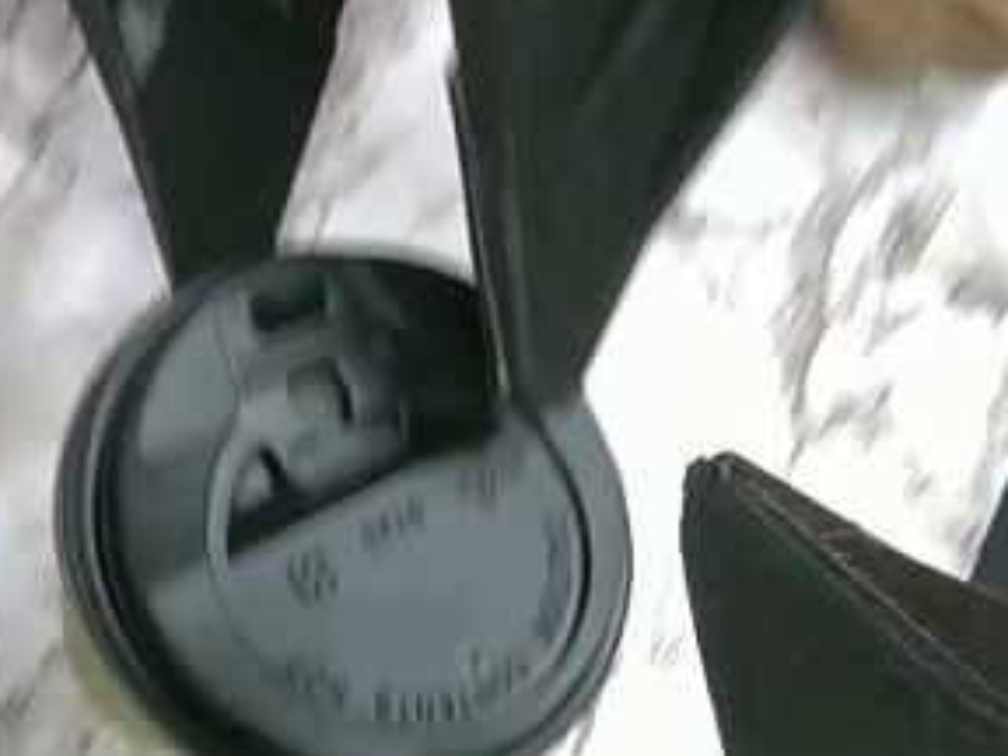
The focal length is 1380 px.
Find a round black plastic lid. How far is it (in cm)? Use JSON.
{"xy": [348, 565], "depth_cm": 19.7}
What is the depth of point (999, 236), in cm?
43.4
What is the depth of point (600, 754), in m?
0.330
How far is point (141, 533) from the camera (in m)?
0.192
